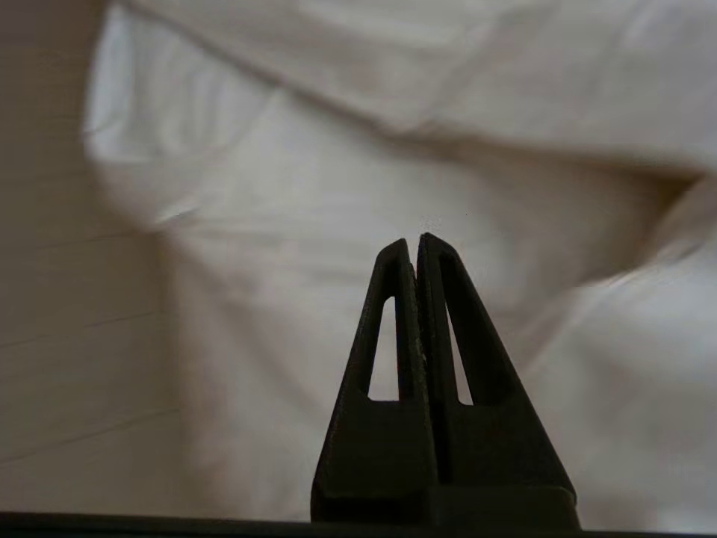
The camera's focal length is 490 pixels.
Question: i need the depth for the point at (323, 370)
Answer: 0.287 metres

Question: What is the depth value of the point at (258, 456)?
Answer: 0.282 metres

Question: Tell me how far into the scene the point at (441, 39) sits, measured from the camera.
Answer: 0.326 metres

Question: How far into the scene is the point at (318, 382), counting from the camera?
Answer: 0.285 metres

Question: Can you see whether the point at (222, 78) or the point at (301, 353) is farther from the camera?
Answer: The point at (222, 78)

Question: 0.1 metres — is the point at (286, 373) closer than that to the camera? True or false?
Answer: False

